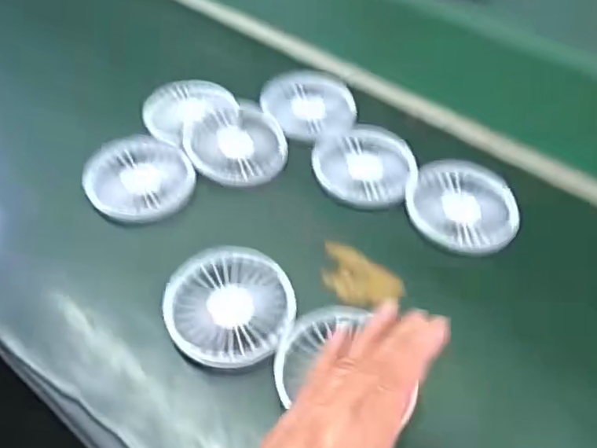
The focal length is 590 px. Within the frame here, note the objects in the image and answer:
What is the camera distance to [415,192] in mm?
494

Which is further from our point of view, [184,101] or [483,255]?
[184,101]

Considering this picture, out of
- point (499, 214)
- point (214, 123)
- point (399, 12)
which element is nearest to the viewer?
point (499, 214)

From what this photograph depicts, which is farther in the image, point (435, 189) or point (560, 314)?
point (435, 189)

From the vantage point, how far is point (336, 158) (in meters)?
0.524

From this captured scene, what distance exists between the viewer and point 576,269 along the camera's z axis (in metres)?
0.459

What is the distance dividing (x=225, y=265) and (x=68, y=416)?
5.62 inches

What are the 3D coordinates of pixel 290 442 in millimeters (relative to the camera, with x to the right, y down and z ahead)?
(-4, 108, 292)

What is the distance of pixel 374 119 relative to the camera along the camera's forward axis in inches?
22.15

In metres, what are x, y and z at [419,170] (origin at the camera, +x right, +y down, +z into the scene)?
(0.105, -0.046, 0.511)

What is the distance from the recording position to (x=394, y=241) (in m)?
0.495

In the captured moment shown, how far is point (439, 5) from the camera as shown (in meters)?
0.788

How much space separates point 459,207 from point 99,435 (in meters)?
0.317

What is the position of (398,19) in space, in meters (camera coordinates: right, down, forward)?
(0.137, -0.279, 0.805)

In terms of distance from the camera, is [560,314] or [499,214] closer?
[560,314]

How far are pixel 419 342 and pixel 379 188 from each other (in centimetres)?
22.8

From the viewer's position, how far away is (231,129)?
537mm

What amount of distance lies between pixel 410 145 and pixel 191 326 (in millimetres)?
261

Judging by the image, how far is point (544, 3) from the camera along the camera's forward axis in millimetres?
756

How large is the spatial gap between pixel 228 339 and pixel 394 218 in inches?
7.35

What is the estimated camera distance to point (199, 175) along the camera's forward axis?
50.4 cm

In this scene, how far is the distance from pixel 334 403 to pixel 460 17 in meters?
0.640

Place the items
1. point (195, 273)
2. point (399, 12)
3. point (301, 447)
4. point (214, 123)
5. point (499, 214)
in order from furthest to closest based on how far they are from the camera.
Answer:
point (399, 12) > point (214, 123) > point (499, 214) > point (195, 273) > point (301, 447)
